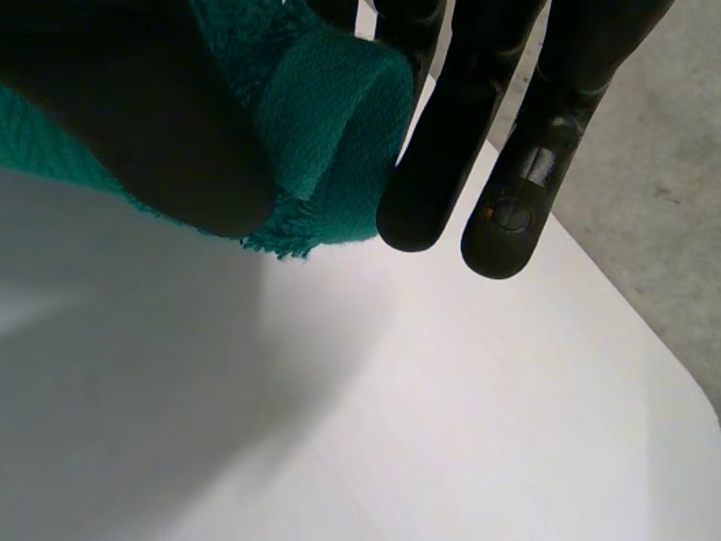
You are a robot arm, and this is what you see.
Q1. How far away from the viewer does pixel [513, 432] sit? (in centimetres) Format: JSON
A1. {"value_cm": 30.3}

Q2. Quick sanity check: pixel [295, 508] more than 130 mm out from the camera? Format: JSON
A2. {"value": true}

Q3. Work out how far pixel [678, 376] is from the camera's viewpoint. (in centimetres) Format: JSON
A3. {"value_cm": 61.8}

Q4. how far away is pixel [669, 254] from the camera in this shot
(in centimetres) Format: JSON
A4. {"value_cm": 63.3}

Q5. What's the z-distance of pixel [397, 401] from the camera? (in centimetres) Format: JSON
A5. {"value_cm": 25.1}

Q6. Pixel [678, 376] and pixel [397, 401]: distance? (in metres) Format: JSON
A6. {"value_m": 0.502}

